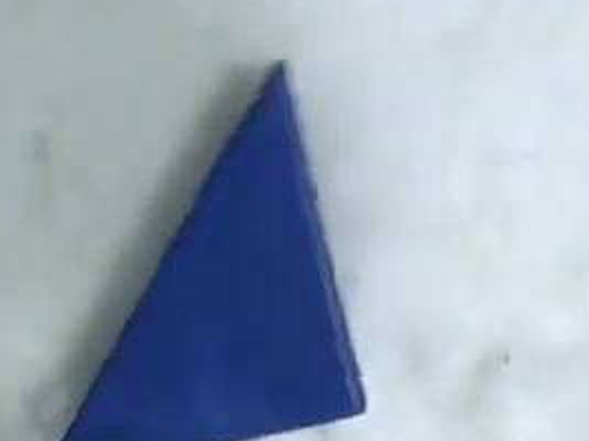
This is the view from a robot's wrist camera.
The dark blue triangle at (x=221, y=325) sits 14 cm from the camera.
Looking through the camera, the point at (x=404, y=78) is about 14 cm away.
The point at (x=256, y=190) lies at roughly 14 cm from the camera.
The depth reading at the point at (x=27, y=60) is 14 cm.
